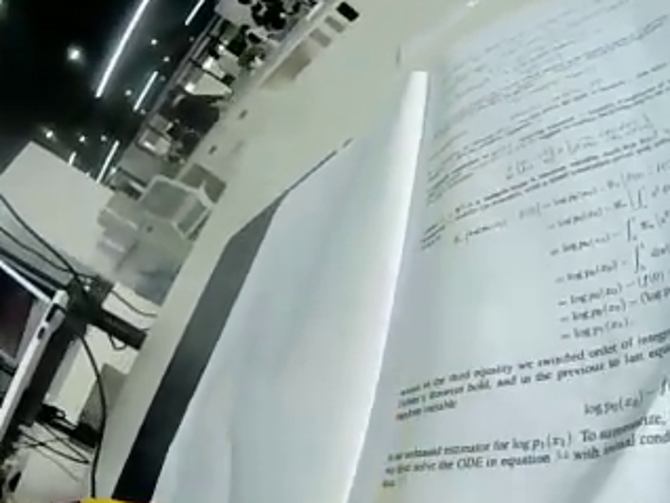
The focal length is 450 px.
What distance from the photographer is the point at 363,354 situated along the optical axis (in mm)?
150

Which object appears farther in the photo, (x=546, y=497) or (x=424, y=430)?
(x=424, y=430)

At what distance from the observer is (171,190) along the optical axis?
10.340 ft

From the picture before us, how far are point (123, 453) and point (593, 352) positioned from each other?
0.38 meters

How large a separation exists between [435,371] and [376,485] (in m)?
0.04

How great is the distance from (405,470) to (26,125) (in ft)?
17.08

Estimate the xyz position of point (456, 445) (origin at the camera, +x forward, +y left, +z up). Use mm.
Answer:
(96, -30, -44)

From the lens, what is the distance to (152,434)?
0.983 ft

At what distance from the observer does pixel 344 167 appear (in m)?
0.31

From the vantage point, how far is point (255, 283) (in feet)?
1.02

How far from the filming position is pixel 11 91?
330.8cm

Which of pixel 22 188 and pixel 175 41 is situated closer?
pixel 22 188

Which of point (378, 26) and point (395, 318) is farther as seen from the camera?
point (378, 26)

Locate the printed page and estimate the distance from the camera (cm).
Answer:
(616, 194), 10.4 cm

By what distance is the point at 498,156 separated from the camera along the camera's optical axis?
0.519 feet

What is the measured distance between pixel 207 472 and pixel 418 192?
0.16 meters

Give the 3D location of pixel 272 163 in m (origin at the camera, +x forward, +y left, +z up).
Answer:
(0.557, 0.075, 0.114)

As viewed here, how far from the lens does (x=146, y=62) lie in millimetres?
4712
